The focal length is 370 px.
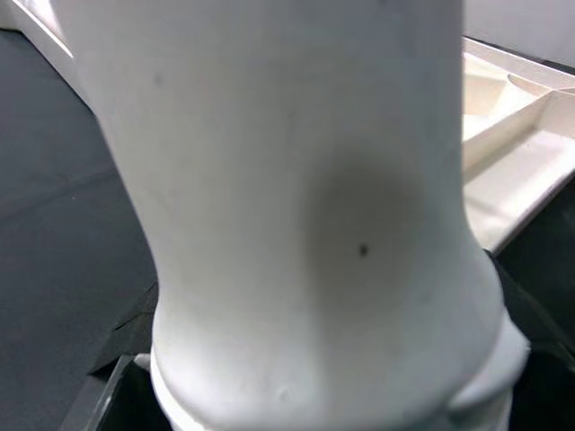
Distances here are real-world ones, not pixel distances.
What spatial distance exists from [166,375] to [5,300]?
0.419 ft

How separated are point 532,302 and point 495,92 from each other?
299 mm

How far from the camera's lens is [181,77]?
4.7cm

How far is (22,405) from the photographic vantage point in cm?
12.2

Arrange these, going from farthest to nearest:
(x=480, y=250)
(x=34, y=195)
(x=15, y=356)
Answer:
(x=34, y=195) → (x=15, y=356) → (x=480, y=250)

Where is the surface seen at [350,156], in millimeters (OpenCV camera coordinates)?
(8, -9, 51)

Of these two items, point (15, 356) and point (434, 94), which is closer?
point (434, 94)

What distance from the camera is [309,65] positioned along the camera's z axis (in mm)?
46

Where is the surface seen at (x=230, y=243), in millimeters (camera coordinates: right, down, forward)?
(-9, 3, 54)

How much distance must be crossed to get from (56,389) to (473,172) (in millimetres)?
249

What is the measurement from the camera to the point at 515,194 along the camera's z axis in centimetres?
22.9

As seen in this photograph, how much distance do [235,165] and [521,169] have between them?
0.846 feet

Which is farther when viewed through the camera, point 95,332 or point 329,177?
point 95,332

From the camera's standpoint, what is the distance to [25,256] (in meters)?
0.163

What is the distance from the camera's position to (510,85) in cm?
31.0

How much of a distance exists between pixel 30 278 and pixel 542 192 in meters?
0.279

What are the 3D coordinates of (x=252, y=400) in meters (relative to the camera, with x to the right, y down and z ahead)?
(-0.006, 0.027, 0.056)

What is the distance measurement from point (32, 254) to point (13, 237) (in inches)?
0.65

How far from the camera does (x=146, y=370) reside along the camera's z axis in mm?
64

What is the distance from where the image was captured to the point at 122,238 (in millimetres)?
175

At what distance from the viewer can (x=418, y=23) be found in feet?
0.162

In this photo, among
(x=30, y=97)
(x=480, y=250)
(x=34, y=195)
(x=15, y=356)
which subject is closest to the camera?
(x=480, y=250)
